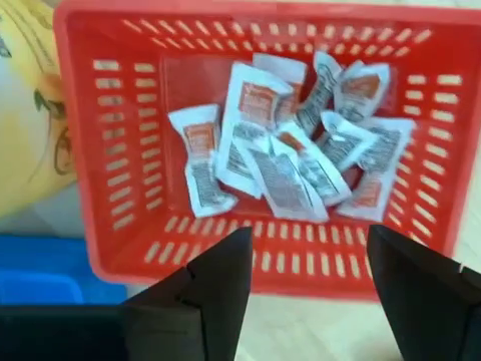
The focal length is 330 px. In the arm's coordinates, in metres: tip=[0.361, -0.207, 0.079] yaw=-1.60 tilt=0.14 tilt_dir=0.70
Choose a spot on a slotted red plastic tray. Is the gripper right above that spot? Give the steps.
Slotted red plastic tray: at (96, 150)
Going straight down, the gripper lands at: (308, 189)
Offset right in the picture: about -0.087 m
Offset up in the picture: about 0.023 m
Picture right, in the arm's axes = (cos(yaw), sin(yaw)) = (cos(-1.60), sin(-1.60)) = (-0.029, -1.000)
Picture up, in the arm's axes = (-sin(yaw), cos(yaw)) = (1.000, -0.029)
Move = offset right * picture right + offset up * picture up = -0.087 * (-0.029, -1.000) + 0.023 * (1.000, -0.029) = (0.026, 0.086) m
Target = tip + move = (0.361, -0.207) + (0.026, 0.086) = (0.387, -0.121) m
Length of the move = sqrt(0.026^2 + 0.086^2) = 0.090 m
Lined up (within 0.02 m)? 0.090 >= 0.02, so no
